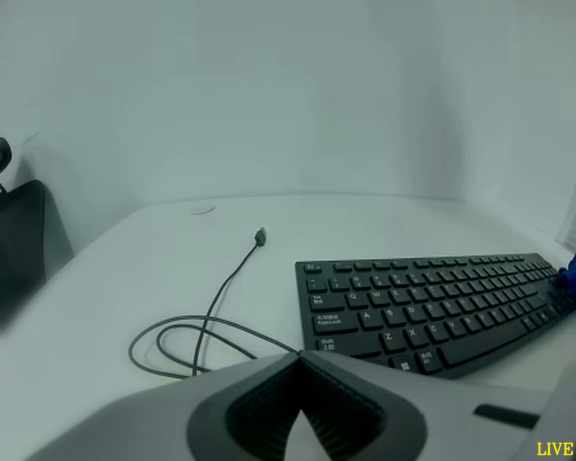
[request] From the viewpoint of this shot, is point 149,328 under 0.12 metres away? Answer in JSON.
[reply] {"answer": false}
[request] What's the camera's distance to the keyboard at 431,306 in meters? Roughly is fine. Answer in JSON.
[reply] {"answer_m": 0.15}
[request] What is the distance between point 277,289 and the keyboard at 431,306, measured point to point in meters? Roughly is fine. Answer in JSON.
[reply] {"answer_m": 0.15}
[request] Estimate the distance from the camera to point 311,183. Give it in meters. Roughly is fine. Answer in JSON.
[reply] {"answer_m": 0.50}
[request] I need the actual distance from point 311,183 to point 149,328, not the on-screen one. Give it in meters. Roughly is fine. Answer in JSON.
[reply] {"answer_m": 0.45}
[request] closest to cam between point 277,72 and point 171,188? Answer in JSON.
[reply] {"answer": "point 277,72"}
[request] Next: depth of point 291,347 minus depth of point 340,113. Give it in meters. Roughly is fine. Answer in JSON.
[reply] {"answer_m": -0.29}
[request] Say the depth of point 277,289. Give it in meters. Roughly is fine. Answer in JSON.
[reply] {"answer_m": 0.21}
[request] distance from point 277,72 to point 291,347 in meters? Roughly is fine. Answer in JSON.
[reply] {"answer_m": 0.52}
